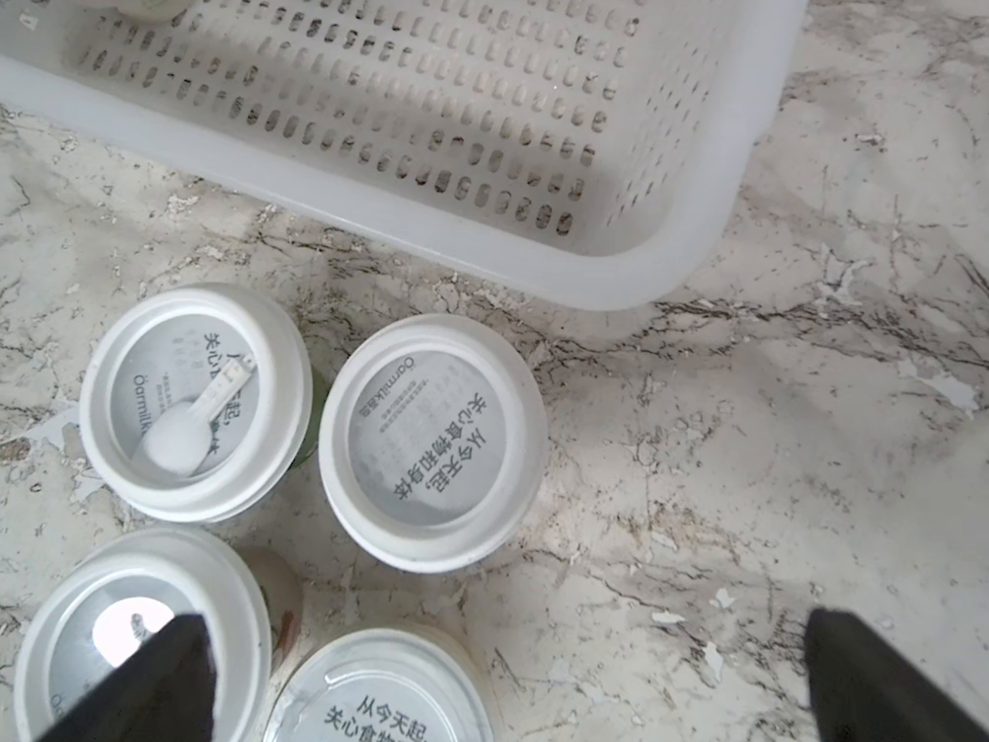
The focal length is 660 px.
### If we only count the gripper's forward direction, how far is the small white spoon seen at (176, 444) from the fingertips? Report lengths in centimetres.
10 cm

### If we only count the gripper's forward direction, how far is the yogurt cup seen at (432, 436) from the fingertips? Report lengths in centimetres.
10 cm

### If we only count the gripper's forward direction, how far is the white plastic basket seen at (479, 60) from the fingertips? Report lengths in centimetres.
25 cm

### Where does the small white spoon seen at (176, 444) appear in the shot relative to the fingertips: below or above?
above

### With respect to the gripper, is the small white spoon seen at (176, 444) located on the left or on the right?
left

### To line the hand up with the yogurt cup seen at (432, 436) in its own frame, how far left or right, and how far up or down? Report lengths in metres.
left by 0.02 m, then down by 0.04 m

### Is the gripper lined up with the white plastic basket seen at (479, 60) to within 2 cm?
no

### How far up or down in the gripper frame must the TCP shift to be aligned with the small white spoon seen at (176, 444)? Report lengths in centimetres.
down by 5 cm

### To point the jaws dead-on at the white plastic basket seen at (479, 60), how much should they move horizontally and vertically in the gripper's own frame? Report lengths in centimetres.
left by 1 cm, then up by 4 cm

